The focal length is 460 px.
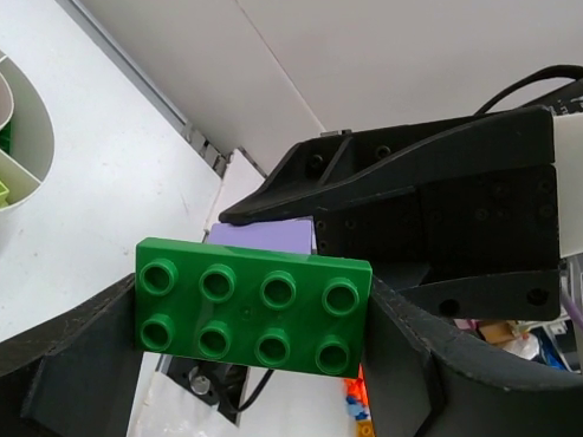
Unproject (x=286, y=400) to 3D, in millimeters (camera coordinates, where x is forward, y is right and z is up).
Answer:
(601, -7, -240)

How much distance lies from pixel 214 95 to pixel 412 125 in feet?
1.757

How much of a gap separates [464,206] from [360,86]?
1.696 feet

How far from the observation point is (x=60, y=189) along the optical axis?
1.428 feet

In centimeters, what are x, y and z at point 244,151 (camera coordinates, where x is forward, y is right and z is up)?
(75.0, -7.7, 10.8)

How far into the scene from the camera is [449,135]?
17.3cm

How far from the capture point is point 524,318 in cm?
18.3

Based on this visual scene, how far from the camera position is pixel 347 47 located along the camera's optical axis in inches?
25.04

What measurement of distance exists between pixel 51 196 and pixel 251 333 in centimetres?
37.2

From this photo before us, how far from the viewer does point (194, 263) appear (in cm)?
12.3

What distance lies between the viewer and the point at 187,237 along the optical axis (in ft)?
1.848

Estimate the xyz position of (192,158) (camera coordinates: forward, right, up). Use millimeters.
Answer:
(636, -138, 82)

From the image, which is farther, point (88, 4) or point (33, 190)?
point (88, 4)

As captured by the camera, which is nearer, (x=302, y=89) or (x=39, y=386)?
(x=39, y=386)

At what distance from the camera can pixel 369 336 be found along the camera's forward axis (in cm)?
12.1

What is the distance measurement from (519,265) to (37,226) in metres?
0.382

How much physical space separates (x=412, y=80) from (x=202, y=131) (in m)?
0.319

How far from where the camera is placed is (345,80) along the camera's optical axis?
669 millimetres

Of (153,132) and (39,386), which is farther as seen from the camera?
(153,132)

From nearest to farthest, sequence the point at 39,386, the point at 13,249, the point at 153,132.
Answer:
the point at 39,386, the point at 13,249, the point at 153,132

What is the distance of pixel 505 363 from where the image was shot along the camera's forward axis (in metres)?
0.076

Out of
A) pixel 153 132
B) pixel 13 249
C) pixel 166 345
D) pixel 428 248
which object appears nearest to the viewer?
pixel 166 345

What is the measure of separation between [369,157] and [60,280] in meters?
0.319
